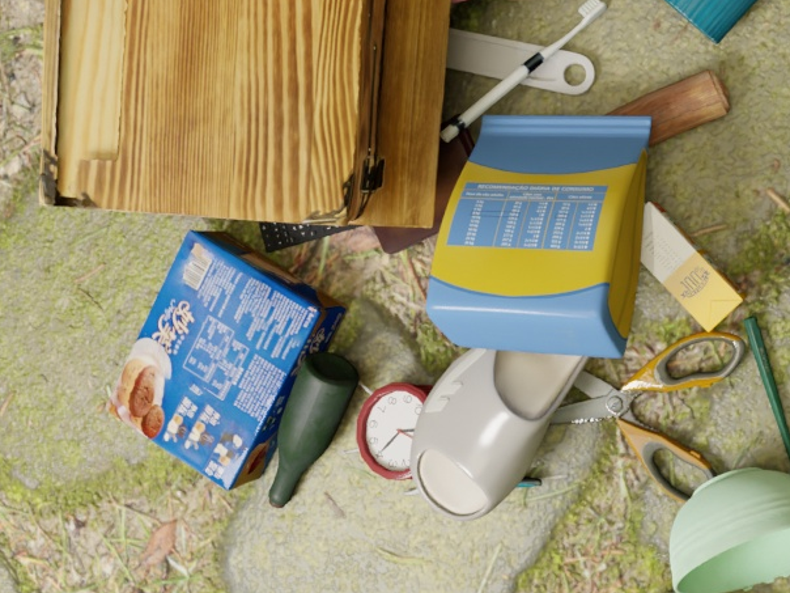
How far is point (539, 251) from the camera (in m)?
0.952
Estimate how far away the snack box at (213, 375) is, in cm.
116.3
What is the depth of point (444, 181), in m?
1.069
